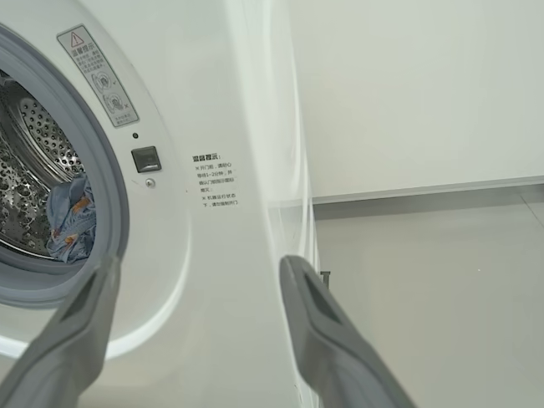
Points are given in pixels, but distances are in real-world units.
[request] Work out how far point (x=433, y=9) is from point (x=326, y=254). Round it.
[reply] I get 49 cm.
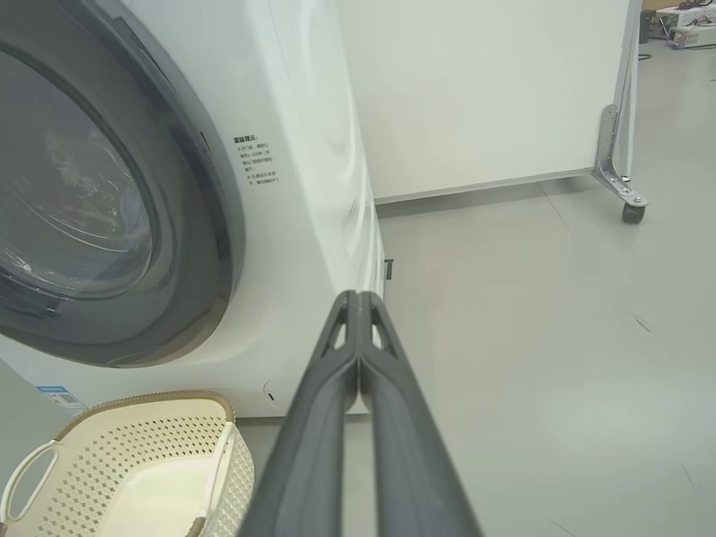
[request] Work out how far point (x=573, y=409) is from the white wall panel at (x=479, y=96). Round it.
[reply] I get 64 cm.
